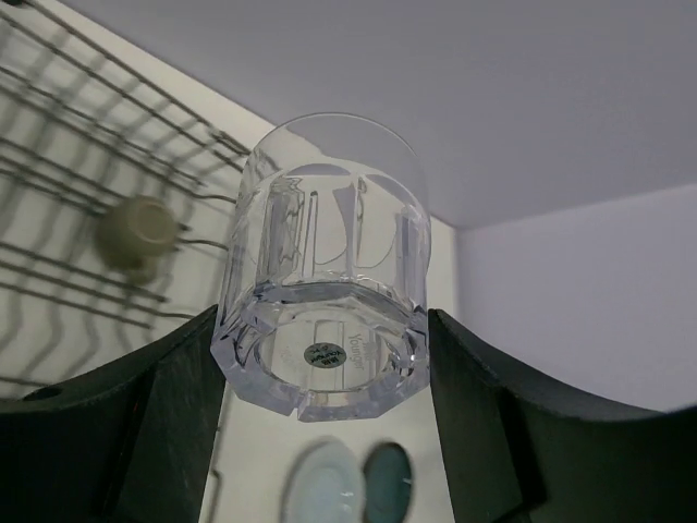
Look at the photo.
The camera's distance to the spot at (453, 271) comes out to 99.7 cm.
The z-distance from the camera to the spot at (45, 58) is 38.9 cm.
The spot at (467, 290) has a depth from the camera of 100.8 cm.
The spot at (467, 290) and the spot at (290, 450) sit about 61.1 cm from each other.
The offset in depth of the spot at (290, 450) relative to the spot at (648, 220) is -25.2 cm.
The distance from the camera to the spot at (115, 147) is 42.8 cm.
